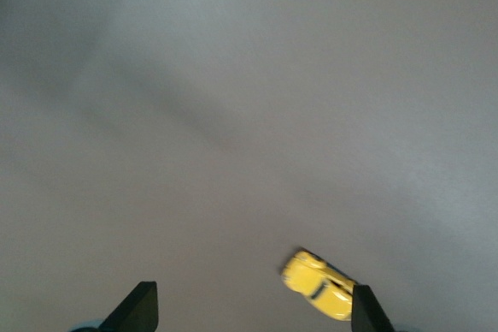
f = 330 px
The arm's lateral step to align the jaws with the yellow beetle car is 2.6 inches right.
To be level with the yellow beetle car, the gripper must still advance 7.7 inches.
